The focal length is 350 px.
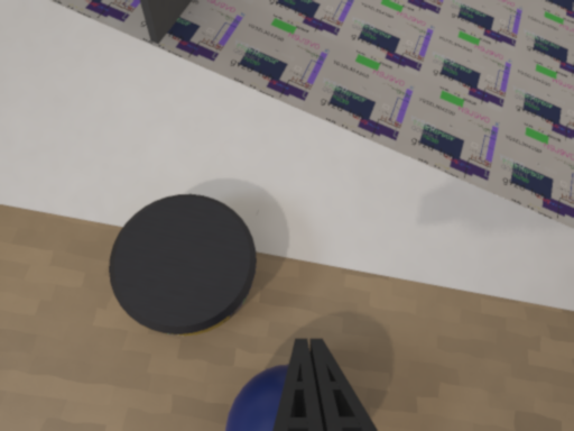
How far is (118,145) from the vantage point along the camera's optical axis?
26.2cm

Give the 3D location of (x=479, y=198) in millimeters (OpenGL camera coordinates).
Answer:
(160, 14, -292)

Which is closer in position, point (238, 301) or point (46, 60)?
point (238, 301)

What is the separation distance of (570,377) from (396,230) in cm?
15.7

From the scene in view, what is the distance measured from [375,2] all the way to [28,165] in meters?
1.792

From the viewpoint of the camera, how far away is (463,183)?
0.294 m

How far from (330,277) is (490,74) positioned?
5.711 feet

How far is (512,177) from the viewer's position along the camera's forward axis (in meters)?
1.401

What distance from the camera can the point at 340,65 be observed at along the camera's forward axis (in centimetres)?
147.7

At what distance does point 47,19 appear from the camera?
292 millimetres

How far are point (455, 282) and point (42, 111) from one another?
33.5 cm

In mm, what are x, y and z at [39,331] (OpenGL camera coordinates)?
(-150, -70, -213)

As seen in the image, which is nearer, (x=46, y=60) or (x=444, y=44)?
(x=46, y=60)

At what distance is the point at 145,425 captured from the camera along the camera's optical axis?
0.204 meters

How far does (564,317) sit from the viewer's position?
265mm

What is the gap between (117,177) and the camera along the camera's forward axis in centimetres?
25.3

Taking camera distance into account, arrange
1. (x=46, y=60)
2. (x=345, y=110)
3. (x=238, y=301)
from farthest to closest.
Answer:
(x=345, y=110) → (x=46, y=60) → (x=238, y=301)
